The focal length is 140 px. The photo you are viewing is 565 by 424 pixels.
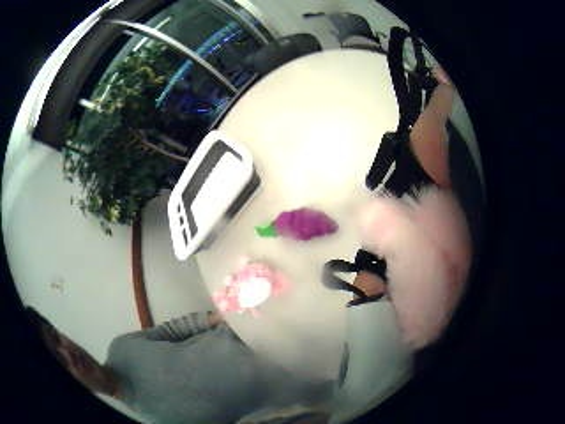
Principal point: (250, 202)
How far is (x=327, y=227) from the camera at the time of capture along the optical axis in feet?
0.721
